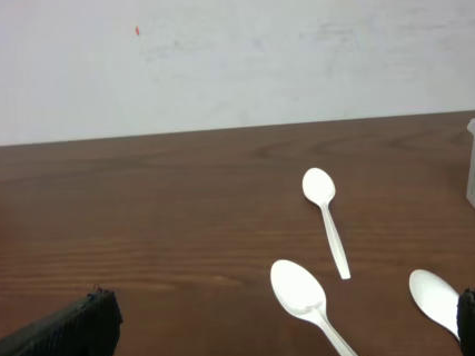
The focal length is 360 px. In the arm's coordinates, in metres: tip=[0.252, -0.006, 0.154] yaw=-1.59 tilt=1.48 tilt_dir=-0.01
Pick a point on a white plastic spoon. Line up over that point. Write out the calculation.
White plastic spoon: pixel (435, 297)
Spot straight below the gripper: below the image
Offset right in the image ≈ 0.113 m
Offset up in the image ≈ 0.134 m
Image right, in the arm's axes = (cos(yaw), sin(yaw)) = (cos(-1.59), sin(-1.59)) = (-0.019, -1.000)
Image up, in the arm's axes = (-sin(yaw), cos(yaw)) = (1.000, -0.019)
Move = offset right × image right + offset up × image up = 0.113 × (-0.019, -1.000) + 0.134 × (1.000, -0.019) = (0.132, -0.116) m
New position = tip + move = (0.252, -0.006) + (0.132, -0.116) = (0.384, -0.122) m
Length of the move = √(0.132² + (-0.116)²) = 0.176 m
Lined up before the move (within 0.02 m)? 0.176 ≥ 0.02, so no
